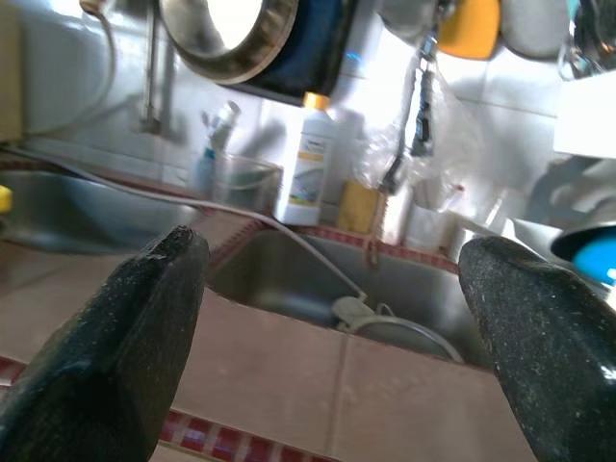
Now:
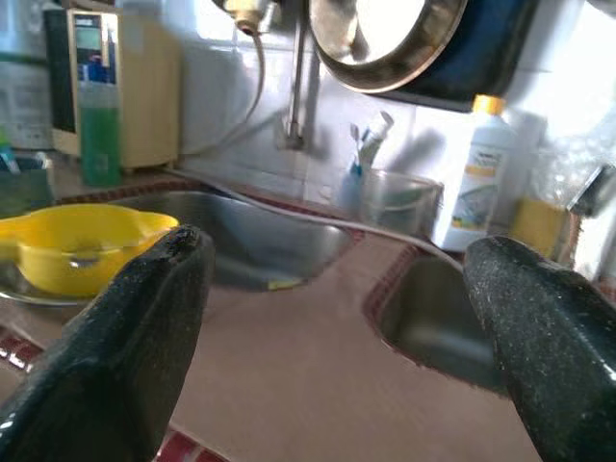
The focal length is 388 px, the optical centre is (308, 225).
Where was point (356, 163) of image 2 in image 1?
[209, 147]
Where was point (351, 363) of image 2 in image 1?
hidden
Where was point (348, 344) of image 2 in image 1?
hidden
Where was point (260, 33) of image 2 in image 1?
[103, 14]
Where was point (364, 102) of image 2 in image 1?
[216, 92]
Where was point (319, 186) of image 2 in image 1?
[176, 168]
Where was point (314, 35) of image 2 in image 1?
[165, 23]
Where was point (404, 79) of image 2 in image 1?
[248, 73]
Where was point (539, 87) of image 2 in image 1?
[358, 90]
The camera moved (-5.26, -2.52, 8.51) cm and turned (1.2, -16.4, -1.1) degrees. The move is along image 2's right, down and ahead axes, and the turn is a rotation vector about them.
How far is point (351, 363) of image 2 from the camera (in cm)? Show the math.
Same point in image 1: hidden, so can't triangulate
Estimated depth: about 30.0 cm
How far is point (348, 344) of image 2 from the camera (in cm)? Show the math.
Same point in image 1: hidden, so can't triangulate
Estimated depth: about 32.5 cm
